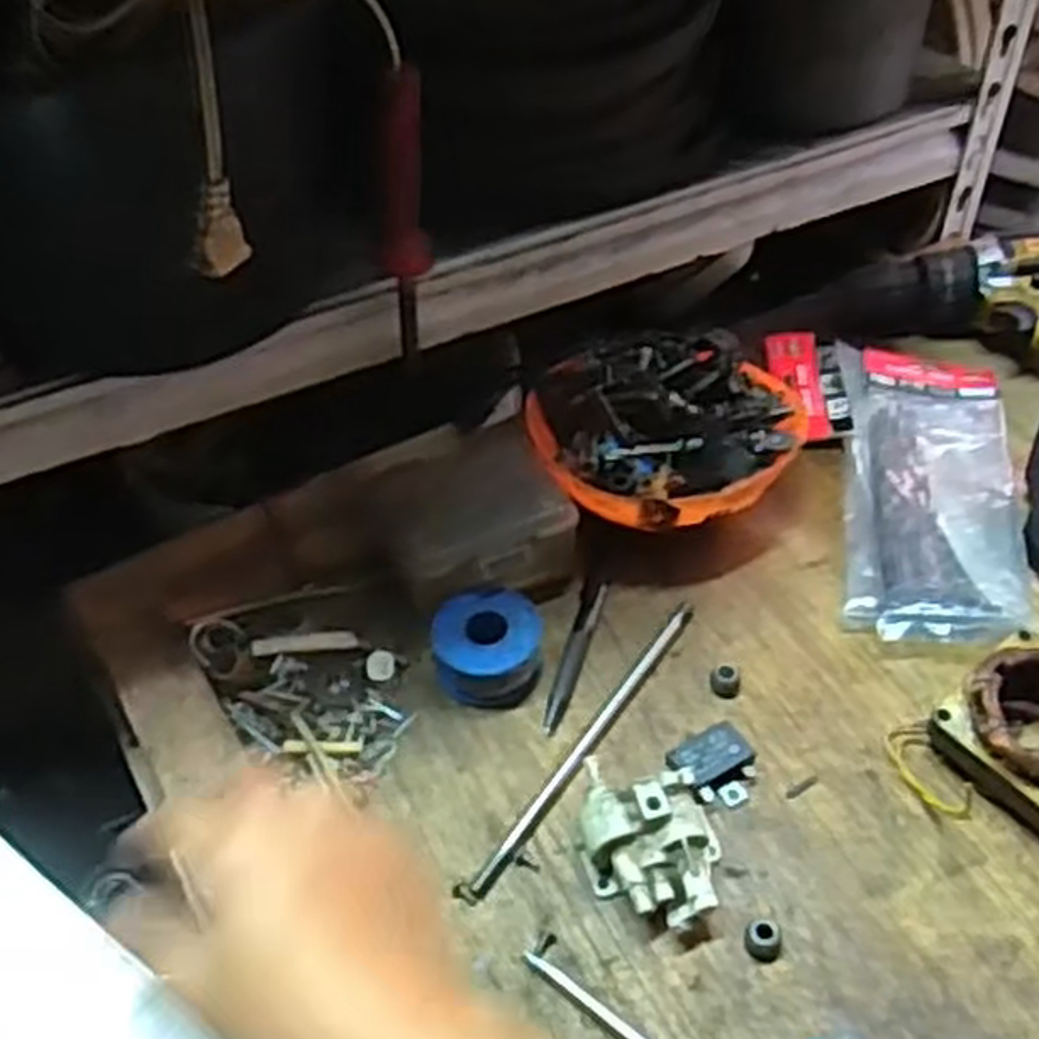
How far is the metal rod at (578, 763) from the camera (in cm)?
56.2
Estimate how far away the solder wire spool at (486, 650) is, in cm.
58.8
